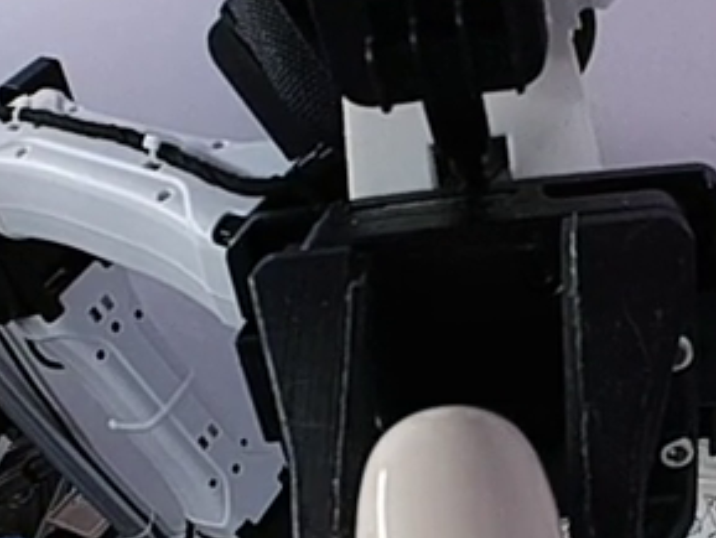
[request] How far apart are point (662, 286) and point (60, 449) in real space, point to point?
[reply] roughly 30.9 in
[request] Tell me how far into the scene point (174, 88) sits, measured from the camera.
[reply] 25.9 in.
[request] How much distance separates the camera from point (395, 35)?
[reply] Looks like 5.3 in.
